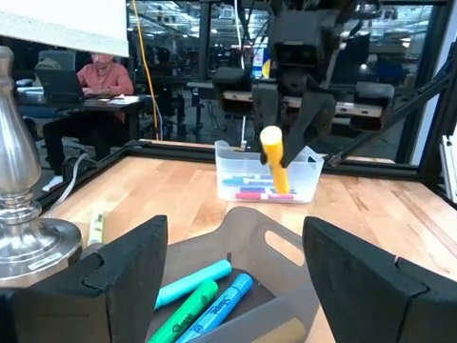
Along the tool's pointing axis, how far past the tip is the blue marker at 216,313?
136 millimeters
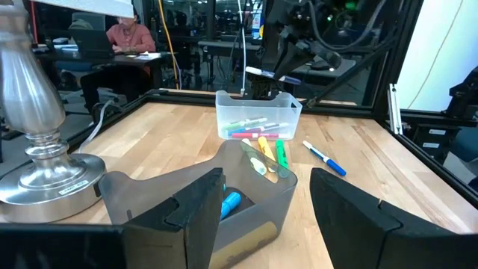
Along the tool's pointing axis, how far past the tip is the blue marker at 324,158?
338 millimeters
